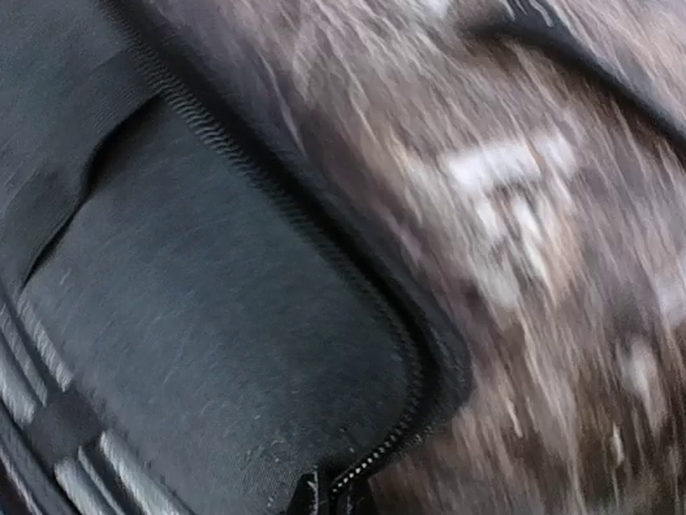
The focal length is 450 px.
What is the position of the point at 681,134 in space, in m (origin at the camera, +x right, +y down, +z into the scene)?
(0.107, -0.039, 0.110)

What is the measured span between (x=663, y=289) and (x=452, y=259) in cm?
6.6

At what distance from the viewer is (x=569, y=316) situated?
10.8cm

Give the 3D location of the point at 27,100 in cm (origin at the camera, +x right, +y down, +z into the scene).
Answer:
(-10.5, -5.4, 11.8)

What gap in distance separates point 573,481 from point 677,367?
46 millimetres

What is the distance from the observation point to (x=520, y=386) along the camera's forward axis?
107 millimetres

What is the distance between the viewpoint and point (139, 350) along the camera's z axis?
0.341ft

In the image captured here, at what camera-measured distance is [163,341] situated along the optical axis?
0.104 meters

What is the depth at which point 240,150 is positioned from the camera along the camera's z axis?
0.357 feet

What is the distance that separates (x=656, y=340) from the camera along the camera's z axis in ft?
0.347

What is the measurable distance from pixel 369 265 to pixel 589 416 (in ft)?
0.245

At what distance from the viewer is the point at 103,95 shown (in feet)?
0.376

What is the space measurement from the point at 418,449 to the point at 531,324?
44mm

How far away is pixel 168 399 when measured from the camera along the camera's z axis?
0.101 meters

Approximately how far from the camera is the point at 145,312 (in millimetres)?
105

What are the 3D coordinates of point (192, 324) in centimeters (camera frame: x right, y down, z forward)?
(-3.7, 1.6, 10.4)

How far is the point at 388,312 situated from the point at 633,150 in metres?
0.089
